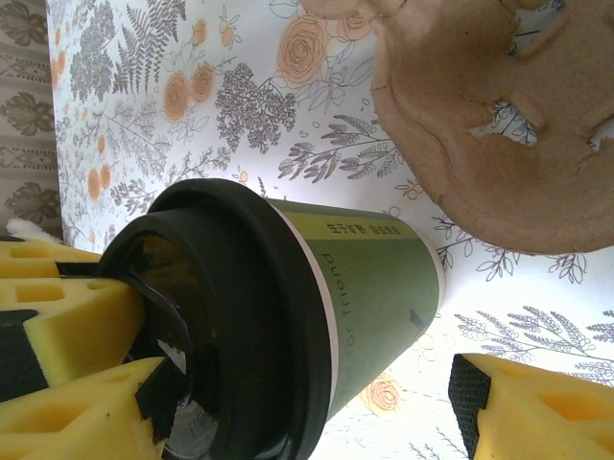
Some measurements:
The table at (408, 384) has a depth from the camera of 18.6 cm.
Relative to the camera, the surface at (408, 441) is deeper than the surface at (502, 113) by 3.8 cm.
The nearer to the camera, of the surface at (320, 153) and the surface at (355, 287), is the surface at (355, 287).
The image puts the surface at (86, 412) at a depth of 6.5 cm.
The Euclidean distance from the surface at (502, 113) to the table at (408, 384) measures 13.3 cm.
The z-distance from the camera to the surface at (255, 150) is 25.3 cm.
